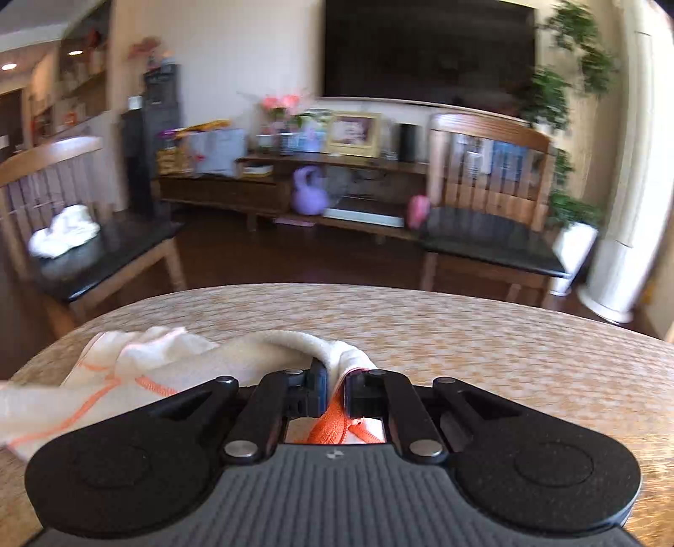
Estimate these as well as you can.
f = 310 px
**Question:** How much farther from the camera is point 429,86 than point 458,237? Answer in a sentence.
**Answer:** With point 458,237 set to zero depth, point 429,86 sits at 55 centimetres.

**Question:** If you measured straight from point 139,110 to point 458,348 with a ruler, what would you get? Answer in a sentence.
**Answer:** The vector from point 139,110 to point 458,348 has a length of 247 centimetres.

**Question:** Tell me the distance from the viewpoint to point 135,197. Answer in a sentence.
**Answer:** Point 135,197 is at a depth of 214 centimetres.

**Question:** How far does point 450,49 lie from the point of view of this shot? Answer in a sentence.
**Answer:** In this image, the depth of point 450,49 is roughly 118 centimetres.

**Question:** Checking: how far is point 403,79 from my camera right now? Answer in a sentence.
**Answer:** From the viewpoint of this photo, point 403,79 is 137 centimetres away.

